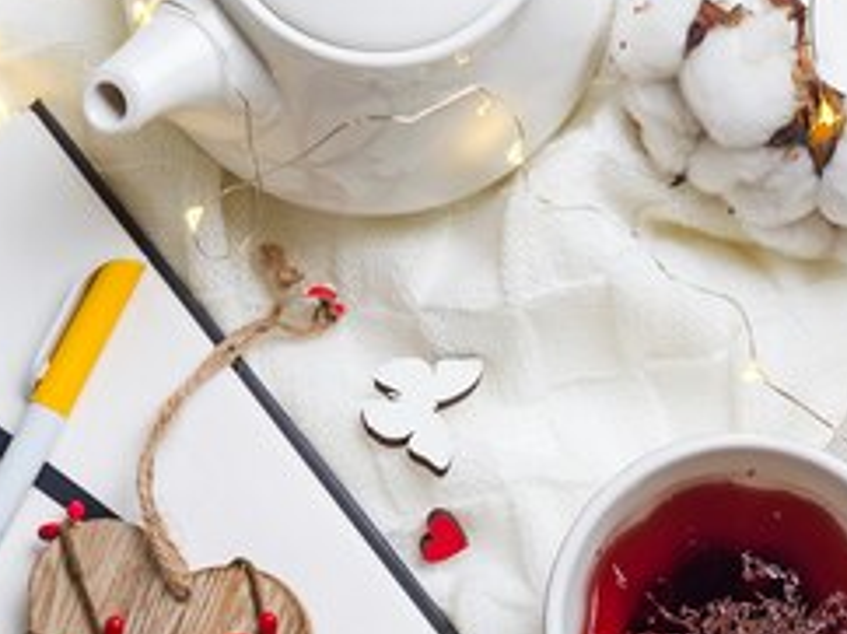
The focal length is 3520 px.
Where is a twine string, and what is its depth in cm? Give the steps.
Pixel: (218, 359)
Edge pixels: (152, 562), (292, 264)
Size in pixels = √((292 - 152)² + (562 - 264)²) = 329 px
Real size ≈ 8.3 cm
Depth = focal length · real size / size in pixels = 3520 · 8.3 / 329 = 88.8 cm
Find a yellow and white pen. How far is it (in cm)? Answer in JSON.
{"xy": [5, 492], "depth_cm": 85.6}
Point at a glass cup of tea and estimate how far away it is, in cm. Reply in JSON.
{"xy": [750, 618], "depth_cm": 83.0}
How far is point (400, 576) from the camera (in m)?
0.86
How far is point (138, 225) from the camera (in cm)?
88.7
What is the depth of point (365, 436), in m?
0.88
